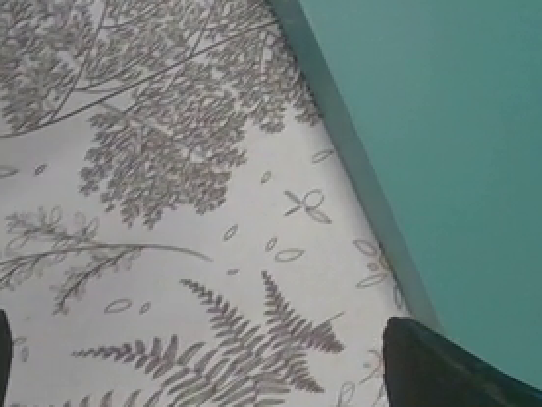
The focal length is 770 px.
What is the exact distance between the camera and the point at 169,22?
217mm

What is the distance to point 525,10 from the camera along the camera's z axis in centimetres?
25.5

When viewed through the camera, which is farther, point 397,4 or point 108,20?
point 397,4

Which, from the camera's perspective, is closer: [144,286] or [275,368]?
[144,286]

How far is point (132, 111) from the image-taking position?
22.4 cm

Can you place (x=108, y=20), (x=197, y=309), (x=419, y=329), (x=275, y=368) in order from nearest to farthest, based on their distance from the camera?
(x=419, y=329), (x=108, y=20), (x=197, y=309), (x=275, y=368)

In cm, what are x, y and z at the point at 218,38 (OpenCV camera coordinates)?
(-1.5, -4.7, 22.4)

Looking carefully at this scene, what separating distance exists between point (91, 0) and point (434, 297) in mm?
161

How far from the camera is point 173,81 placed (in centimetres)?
22.5

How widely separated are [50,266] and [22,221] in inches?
0.69

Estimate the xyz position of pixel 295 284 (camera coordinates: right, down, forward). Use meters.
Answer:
(0.008, 0.028, 0.268)

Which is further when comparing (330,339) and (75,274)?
(330,339)

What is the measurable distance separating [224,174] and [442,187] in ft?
0.257

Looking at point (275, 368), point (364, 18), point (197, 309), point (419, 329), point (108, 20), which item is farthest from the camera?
point (275, 368)

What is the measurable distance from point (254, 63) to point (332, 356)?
0.381ft

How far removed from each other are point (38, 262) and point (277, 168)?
0.081 meters

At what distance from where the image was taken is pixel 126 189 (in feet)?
0.763

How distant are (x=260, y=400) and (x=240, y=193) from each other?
0.084m

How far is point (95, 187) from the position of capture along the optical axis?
9.00 inches

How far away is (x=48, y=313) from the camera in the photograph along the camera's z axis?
24.0cm

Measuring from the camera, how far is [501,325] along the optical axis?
1.009 ft

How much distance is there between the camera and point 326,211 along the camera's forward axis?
260 mm

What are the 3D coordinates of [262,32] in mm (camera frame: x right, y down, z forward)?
(-3, -50, 228)
